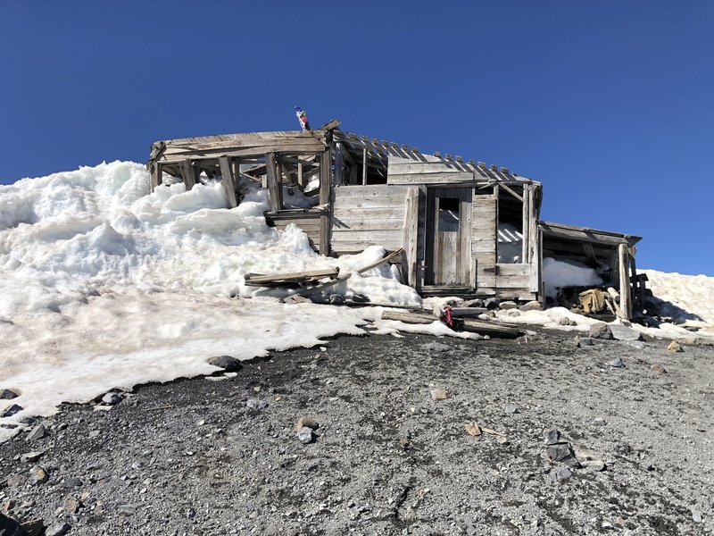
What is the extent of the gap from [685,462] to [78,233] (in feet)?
47.3

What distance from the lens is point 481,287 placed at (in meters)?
14.6

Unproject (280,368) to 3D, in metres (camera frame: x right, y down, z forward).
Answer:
(-1.28, 1.69, 7.43)

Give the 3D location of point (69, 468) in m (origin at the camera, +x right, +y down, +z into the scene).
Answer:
(-3.04, 2.12, 4.68)

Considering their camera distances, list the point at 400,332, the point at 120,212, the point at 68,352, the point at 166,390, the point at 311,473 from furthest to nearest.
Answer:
the point at 120,212
the point at 400,332
the point at 68,352
the point at 166,390
the point at 311,473

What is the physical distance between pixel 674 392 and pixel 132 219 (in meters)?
14.9

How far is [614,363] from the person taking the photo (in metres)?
8.05

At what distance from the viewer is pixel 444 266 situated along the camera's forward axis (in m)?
15.2

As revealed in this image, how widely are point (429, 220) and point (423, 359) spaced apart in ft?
27.5

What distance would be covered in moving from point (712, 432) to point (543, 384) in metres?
2.06

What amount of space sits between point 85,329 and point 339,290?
6505mm

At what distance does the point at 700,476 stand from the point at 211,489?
484 cm

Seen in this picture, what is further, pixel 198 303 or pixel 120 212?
pixel 120 212

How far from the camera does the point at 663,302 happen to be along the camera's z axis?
762 inches

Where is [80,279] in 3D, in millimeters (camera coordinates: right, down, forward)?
(-6919, 279, 11086)

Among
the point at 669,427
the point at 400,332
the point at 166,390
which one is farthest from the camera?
the point at 400,332

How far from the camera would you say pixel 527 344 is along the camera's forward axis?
31.8 ft

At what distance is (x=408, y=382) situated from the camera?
6.73 meters

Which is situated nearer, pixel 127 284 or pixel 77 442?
pixel 77 442

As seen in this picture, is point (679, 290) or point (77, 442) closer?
point (77, 442)

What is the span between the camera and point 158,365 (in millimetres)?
7234

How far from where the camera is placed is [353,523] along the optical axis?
386 cm

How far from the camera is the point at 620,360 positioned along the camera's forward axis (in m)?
8.16
